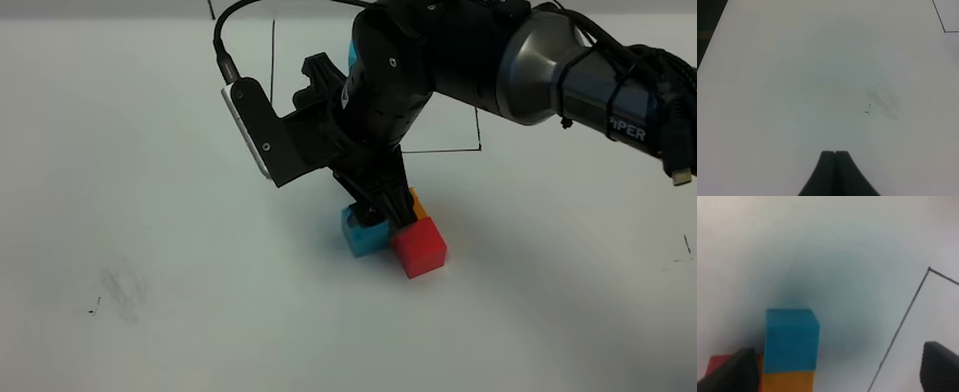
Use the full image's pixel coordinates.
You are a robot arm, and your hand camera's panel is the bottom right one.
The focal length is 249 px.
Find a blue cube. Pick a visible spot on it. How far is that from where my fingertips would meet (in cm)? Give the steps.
Where the fingertips would meet: pixel (834, 356), depth ≈ 12.0 cm
Blue cube: pixel (790, 339), depth ≈ 17.2 cm
Forward = object depth - fingertip depth = 17.2 - 12.0 = 5.2 cm
Right of the fingertips ≈ -2.9 cm
Down from the fingertips ≈ 0.1 cm
Total distance = √(forward² + right² + down²) = √(5.2² + (-2.9)² + 0.1²) = 6.0 cm
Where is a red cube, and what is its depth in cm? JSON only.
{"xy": [715, 363], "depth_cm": 19.4}
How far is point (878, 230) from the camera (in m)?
0.227
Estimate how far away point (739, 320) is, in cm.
20.6
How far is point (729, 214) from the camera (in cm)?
18.6
